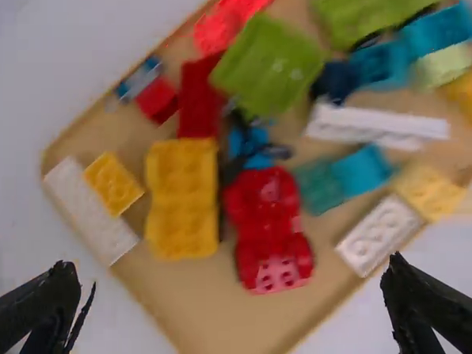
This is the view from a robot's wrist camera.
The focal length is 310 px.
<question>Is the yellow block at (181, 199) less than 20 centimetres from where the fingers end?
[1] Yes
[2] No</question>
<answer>1</answer>
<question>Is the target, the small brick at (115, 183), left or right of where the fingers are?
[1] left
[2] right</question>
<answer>1</answer>
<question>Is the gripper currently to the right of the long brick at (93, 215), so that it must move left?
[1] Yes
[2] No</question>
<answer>1</answer>
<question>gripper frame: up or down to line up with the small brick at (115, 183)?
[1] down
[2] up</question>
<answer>1</answer>
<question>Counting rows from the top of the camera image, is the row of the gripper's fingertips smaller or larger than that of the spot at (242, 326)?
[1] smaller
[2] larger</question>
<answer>1</answer>
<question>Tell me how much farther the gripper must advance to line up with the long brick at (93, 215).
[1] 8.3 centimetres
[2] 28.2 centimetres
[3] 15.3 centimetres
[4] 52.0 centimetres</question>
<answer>3</answer>
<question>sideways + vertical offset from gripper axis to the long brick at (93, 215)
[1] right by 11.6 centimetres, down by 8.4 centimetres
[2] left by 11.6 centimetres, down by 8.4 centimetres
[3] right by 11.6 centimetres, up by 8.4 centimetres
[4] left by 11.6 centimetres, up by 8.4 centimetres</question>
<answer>2</answer>
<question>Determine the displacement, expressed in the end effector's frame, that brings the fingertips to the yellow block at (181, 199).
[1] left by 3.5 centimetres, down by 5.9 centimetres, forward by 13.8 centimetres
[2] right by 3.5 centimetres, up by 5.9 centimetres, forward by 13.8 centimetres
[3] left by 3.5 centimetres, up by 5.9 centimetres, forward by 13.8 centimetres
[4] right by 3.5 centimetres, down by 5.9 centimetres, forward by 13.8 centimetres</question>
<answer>1</answer>
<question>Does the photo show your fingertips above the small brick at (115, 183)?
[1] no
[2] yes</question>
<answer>1</answer>
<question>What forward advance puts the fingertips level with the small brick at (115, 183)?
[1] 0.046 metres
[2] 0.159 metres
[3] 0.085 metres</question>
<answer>2</answer>
